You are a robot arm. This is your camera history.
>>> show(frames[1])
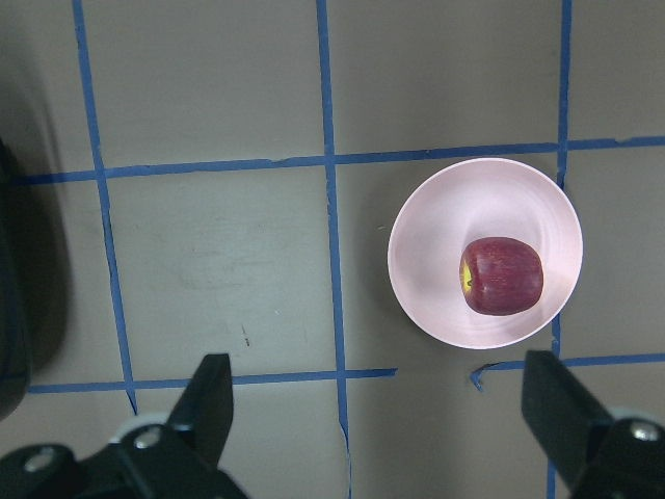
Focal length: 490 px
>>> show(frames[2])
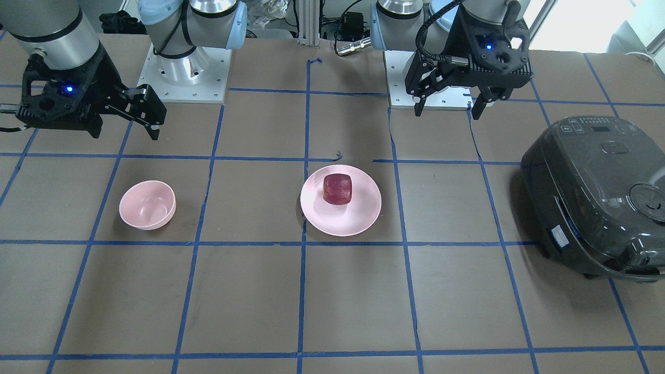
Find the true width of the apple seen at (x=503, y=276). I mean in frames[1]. 7.4 cm
